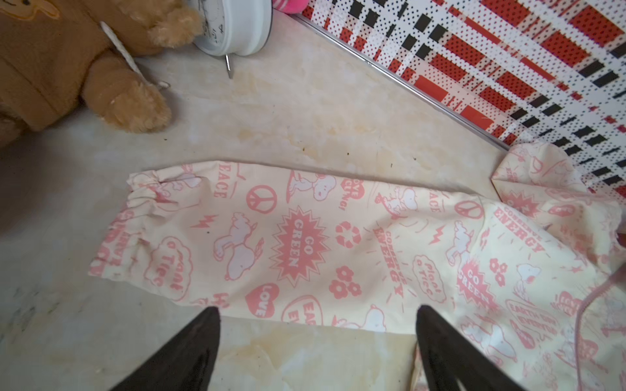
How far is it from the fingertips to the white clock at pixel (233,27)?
Something like 259 millimetres.
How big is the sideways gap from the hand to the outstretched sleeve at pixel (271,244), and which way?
44 millimetres left, more or less.
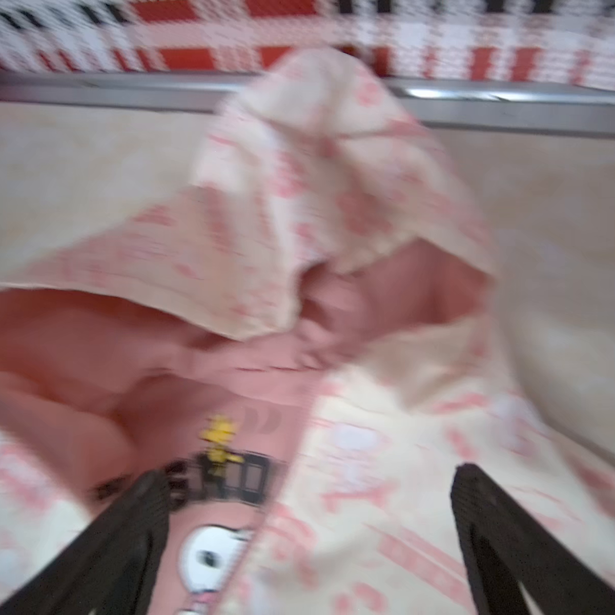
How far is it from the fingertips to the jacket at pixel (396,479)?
Something like 118 millimetres.
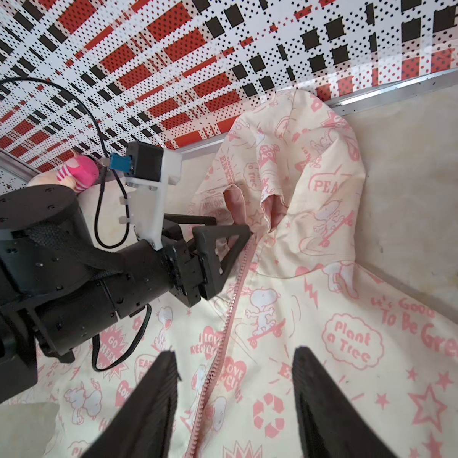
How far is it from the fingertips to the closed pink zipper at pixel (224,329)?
Something like 188 millimetres.
